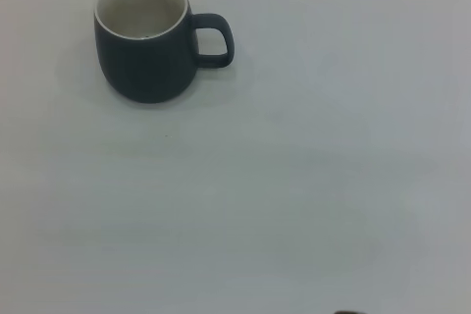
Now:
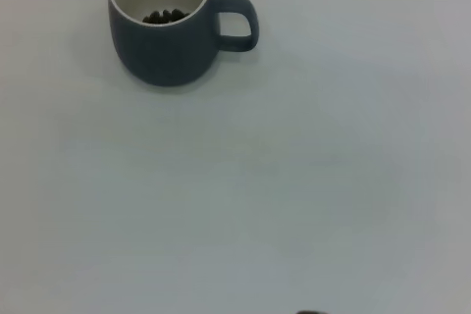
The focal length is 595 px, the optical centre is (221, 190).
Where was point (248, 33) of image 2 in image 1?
[224, 51]
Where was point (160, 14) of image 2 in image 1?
[142, 38]
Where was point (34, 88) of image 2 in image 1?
[26, 110]
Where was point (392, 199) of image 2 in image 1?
[368, 191]
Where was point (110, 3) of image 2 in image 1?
[96, 22]
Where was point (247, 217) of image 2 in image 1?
[233, 214]
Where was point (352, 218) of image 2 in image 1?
[332, 210]
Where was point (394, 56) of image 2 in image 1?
[360, 67]
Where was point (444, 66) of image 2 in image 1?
[406, 74]
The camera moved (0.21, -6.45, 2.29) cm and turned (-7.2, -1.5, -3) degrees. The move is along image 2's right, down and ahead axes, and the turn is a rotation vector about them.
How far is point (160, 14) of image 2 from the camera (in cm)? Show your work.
Match in image 1: (142, 38)
Lens distortion: small
Without the rotation = (142, 38) rotated by (7.2, 1.5, 3) degrees = (165, -48)
Shift in y = -48 - 14 = -62 px
Pixels from centre = -48 - 190 = -238 px
Depth = (focal length × move down - pixels from centre × move ahead) / shift = (595 × (-6.45) - (-238) × 2.29) / (-62) = (-3837.75 - (-545.02)) / (-62) = -3292.73 / (-62) = 53.1 cm
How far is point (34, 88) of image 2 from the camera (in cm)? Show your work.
Match in image 1: (26, 110)
Lens distortion: small
Without the rotation = (26, 110) rotated by (7.2, 1.5, 3) degrees = (45, 23)
Shift in y = 23 - 88 = -65 px
Pixels from centre = 23 - 190 = -167 px
Depth = (focal length × move down - pixels from centre × move ahead) / shift = (595 × (-6.45) - (-167) × 2.29) / (-65) = (-3837.75 - (-382.43)) / (-65) = -3455.32 / (-65) = 53.2 cm
